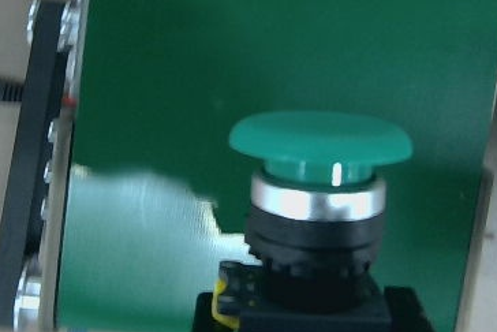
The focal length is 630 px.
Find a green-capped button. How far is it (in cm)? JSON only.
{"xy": [335, 149], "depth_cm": 13.9}
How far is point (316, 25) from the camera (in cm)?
22.5
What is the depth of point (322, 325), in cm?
13.4
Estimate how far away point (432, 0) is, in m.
0.23
